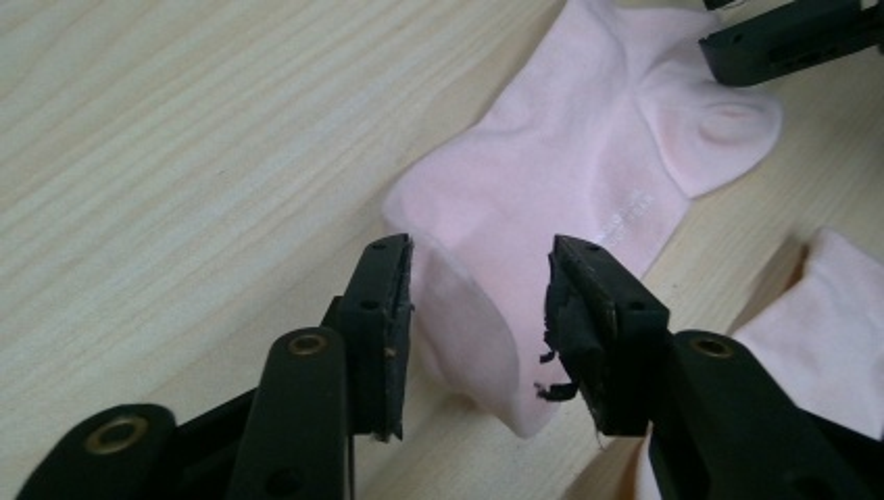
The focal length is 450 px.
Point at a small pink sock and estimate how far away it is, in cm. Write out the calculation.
Position in the image: (611, 134)
Opposite edges: (482, 121), (651, 260)
Span in the image = √((651 − 482)² + (260 − 121)²) = 219 px
True span ≈ 7.5 cm
Distance = focal length × true span ÷ span in the image = 450 × 7.5 ÷ 219 = 15.4 cm
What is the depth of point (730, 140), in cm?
17.0
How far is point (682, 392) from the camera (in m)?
0.06
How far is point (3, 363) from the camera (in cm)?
12.0
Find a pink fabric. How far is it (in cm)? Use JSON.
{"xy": [814, 338], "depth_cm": 15.3}
